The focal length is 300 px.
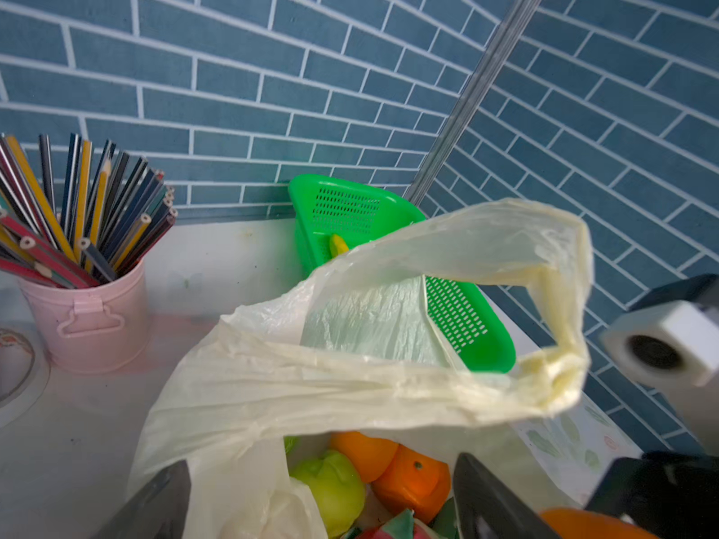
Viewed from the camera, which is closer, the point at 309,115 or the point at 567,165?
the point at 309,115

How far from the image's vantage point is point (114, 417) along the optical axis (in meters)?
0.247

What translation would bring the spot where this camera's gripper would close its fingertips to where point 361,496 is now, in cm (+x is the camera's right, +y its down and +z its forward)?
(1.4, 12.3, 15.9)

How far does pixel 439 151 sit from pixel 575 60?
265 millimetres

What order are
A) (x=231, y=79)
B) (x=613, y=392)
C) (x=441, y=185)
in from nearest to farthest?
(x=231, y=79), (x=613, y=392), (x=441, y=185)

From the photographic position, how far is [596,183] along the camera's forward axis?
2.028ft

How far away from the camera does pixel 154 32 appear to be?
33.0cm

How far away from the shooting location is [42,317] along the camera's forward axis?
0.696ft

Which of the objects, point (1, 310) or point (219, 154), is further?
point (219, 154)

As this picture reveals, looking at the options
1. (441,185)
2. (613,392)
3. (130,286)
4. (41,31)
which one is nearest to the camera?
(130,286)

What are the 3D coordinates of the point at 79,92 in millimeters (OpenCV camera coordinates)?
(-315, -187, 315)

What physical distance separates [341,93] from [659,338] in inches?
20.39

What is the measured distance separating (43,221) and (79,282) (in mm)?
67

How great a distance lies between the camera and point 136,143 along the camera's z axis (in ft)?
1.248

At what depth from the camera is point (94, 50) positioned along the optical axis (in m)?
0.305

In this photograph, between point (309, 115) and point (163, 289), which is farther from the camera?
point (309, 115)

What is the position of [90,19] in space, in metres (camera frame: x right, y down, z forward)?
(-0.273, -0.237, 0.292)

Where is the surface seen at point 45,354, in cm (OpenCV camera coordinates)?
(-30.1, 7.5, 24.6)

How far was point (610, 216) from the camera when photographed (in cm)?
61.0

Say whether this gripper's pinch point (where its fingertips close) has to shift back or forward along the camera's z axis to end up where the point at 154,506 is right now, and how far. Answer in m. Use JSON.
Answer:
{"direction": "back", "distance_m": 0.026}

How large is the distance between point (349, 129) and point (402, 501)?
552mm

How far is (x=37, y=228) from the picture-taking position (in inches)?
8.36

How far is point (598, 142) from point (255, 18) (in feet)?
1.952

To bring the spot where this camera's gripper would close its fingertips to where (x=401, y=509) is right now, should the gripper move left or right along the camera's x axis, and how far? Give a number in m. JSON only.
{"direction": "right", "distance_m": 0.052}

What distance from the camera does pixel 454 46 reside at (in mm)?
630

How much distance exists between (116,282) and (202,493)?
190 millimetres

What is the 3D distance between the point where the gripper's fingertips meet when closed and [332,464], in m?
0.186
